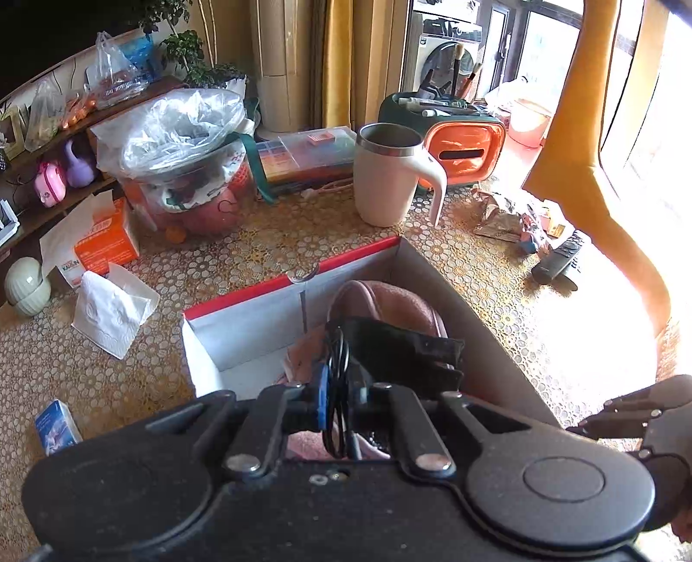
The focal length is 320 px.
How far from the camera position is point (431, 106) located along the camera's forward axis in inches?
16.05

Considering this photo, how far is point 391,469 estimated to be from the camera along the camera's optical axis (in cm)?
5.9

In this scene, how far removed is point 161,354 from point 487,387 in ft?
1.07

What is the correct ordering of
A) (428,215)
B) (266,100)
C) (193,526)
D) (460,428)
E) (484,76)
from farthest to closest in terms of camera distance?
(484,76)
(266,100)
(428,215)
(460,428)
(193,526)

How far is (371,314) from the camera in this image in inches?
10.33

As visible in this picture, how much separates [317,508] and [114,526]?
0.04 m

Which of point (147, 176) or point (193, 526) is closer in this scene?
point (193, 526)

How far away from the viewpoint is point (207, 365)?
0.24 m

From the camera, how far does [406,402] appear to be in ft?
0.28

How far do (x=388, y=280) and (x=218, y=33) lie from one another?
61.62 inches

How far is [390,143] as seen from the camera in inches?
15.49

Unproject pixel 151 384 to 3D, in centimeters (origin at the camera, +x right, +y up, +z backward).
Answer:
(-19.9, -9.5, -29.1)

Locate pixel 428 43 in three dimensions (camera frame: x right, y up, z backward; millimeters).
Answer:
(451, 1278, -1227)

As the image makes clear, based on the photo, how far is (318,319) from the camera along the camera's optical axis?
30.7cm

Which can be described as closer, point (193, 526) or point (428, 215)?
point (193, 526)

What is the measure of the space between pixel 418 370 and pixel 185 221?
348 millimetres

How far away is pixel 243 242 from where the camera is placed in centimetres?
42.3

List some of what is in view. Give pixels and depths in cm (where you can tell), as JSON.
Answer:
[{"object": "white mug", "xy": [389, 173], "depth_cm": 36.7}, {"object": "small blue box", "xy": [56, 428]}, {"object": "bag-covered fruit tub", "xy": [186, 173], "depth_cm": 32.3}, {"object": "red-rimmed cardboard box", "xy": [242, 337], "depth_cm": 27.3}, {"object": "coiled black USB cable", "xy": [337, 355]}]
